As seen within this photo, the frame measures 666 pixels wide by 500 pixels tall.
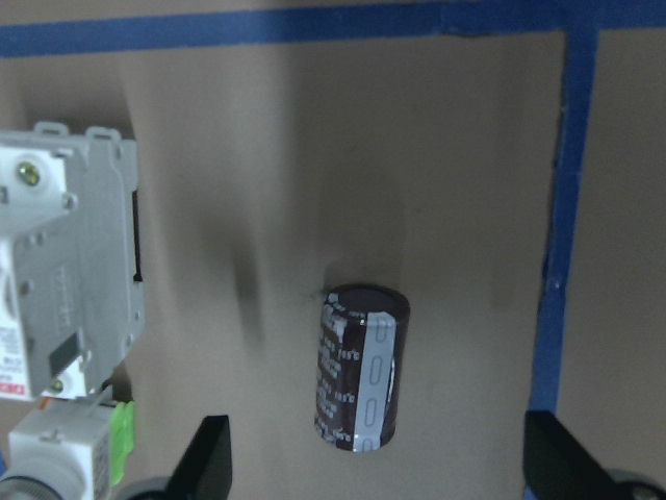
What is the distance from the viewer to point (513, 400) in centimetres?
19.6

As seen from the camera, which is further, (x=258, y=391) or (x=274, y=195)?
(x=258, y=391)

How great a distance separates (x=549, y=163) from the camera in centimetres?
16.5

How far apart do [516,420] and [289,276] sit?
0.111m

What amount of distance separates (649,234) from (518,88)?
0.072m

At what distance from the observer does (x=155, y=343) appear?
198mm

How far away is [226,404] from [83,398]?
5.6cm

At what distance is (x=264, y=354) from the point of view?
0.647 feet

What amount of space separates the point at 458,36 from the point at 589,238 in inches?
3.33

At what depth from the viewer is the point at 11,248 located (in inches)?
4.64

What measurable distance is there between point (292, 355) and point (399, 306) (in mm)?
54

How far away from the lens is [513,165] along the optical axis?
166mm

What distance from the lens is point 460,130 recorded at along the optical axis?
0.538 ft

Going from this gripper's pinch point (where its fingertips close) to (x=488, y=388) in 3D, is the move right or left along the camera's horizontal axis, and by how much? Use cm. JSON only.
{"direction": "right", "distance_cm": 4.9}

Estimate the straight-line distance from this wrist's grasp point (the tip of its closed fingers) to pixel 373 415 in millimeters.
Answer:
8

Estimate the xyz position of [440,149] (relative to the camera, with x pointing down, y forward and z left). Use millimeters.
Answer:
(-34, 166, -36)

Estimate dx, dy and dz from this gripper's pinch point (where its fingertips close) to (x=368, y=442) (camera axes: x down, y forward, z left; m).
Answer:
(0.010, 0.011, 0.001)

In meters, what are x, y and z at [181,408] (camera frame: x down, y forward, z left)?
(0.069, 0.208, 0.068)

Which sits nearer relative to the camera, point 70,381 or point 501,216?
point 70,381

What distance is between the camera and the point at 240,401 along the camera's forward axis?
0.205 m

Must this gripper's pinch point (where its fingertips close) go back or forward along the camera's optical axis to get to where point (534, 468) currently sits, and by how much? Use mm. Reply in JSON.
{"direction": "back", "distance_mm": 22}

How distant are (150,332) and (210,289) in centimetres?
3.4

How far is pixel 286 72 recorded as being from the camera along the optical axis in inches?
6.35

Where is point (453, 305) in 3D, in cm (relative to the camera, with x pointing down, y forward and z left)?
(2.2, 18.5, -4.4)
